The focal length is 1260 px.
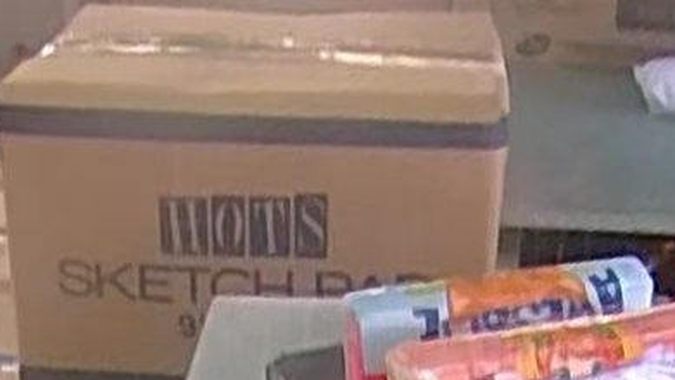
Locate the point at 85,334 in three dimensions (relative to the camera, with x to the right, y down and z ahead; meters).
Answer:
(-0.265, 0.152, 1.331)

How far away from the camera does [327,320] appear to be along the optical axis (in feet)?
2.62

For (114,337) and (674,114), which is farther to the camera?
(674,114)

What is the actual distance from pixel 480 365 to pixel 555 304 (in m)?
0.08

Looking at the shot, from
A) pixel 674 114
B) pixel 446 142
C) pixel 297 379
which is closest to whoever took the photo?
pixel 297 379

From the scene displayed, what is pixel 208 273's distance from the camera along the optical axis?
1277mm

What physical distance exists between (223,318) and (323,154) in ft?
1.54

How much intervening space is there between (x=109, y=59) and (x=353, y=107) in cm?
36.1

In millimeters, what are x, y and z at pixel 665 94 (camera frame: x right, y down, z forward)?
(468, -137, 1801)

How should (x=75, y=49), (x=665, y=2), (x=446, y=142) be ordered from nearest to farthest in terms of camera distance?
1. (x=446, y=142)
2. (x=75, y=49)
3. (x=665, y=2)

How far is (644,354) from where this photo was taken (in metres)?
0.56

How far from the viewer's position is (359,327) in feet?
1.86

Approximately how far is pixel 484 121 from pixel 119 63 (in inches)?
17.73

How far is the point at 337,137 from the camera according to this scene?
49.92 inches

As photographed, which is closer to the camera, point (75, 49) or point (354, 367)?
point (354, 367)

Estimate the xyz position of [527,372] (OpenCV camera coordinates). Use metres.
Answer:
(0.082, 0.078, 0.541)

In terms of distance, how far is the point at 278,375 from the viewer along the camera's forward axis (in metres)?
0.73

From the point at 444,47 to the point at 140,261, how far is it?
0.49 meters

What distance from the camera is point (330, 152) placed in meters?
1.29

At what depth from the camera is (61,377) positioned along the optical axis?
1350 mm

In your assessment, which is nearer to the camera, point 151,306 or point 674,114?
point 151,306

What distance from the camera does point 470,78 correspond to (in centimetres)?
139.4

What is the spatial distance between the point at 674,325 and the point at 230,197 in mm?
745
